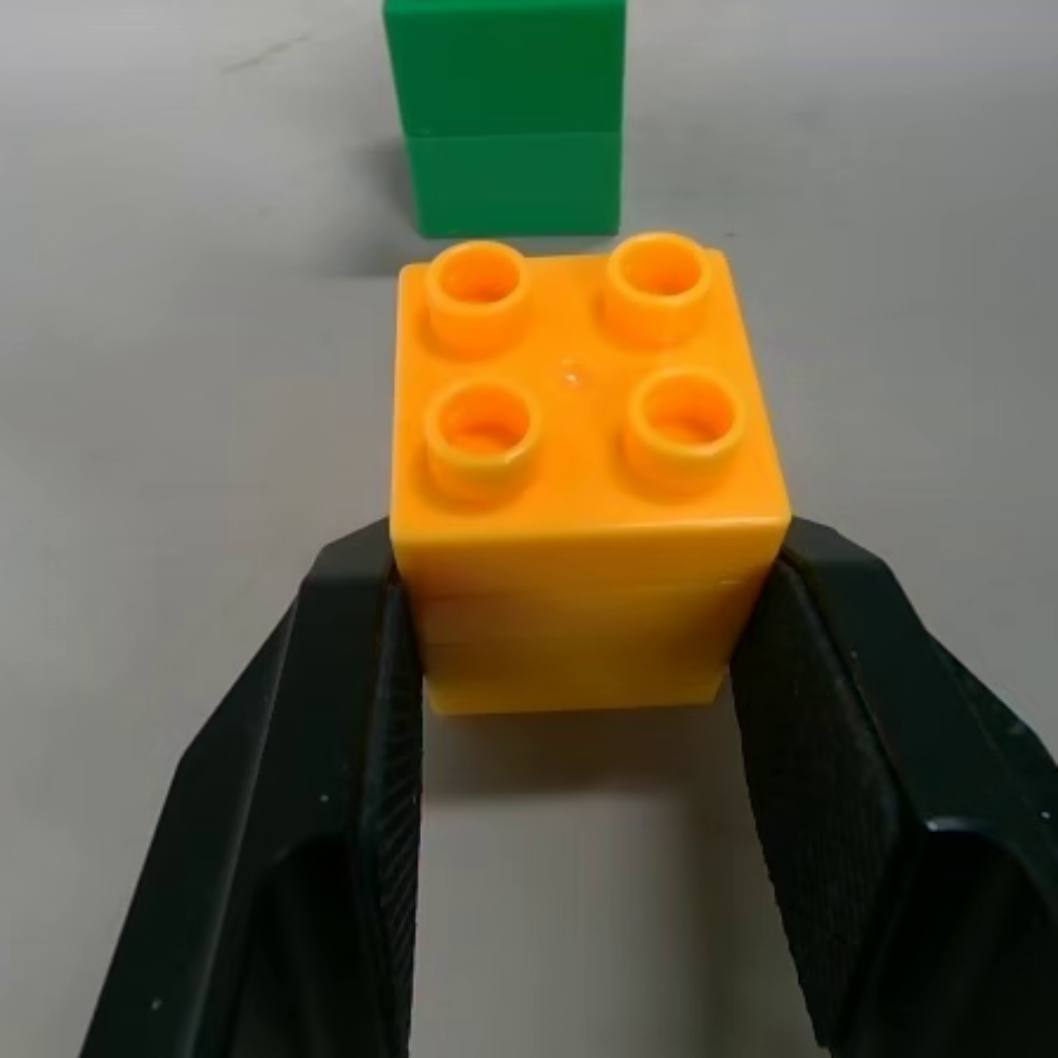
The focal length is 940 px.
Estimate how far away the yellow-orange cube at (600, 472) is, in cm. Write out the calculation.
Physical size ≈ 3.2 cm
Edges: (390, 482), (780, 465)
Size in pixels = √((780 − 390)² + (482 − 465)²) = 390 px
Distance from the camera = focal length × physical size / size in pixels = 940 × 3.2 / 390 = 7.7 cm
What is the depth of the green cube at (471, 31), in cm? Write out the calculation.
Physical size ≈ 2.9 cm
Edges: (388, 31), (622, 31)
Size in pixels = 622 − 388 = 234 px
Distance from the camera = focal length × physical size / size in pixels = 940 × 2.9 / 234 = 11.6 cm
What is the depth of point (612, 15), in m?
0.113
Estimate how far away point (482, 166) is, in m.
0.130
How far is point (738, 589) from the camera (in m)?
0.080
